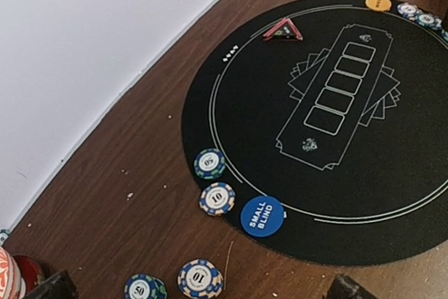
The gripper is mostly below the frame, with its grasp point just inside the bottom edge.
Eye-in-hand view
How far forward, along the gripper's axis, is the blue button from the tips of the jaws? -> approx. 196 mm
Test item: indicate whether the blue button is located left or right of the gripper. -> right
